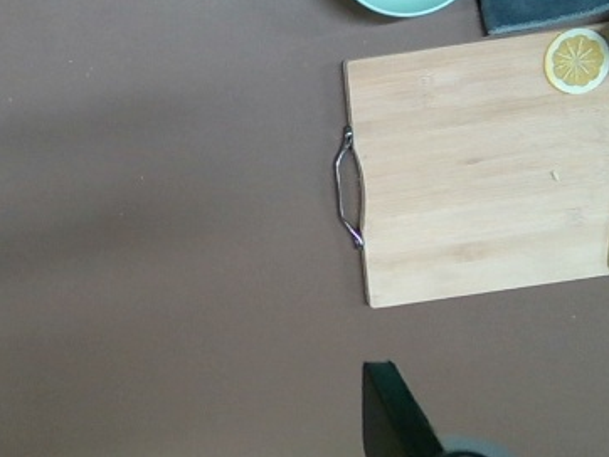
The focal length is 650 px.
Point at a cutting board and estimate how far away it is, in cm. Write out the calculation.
Pixel: (490, 168)
Edges: (523, 36), (549, 282)
Apparent span = sqrt((549 - 523)**2 + (282 - 36)**2) = 247 px
Physical span ~ 23.3 cm
Depth = focal length * physical span / apparent span = 650 * 23.3 / 247 = 61.3 cm
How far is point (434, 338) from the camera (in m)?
0.626
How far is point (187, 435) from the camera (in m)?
0.641
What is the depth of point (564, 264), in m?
0.607
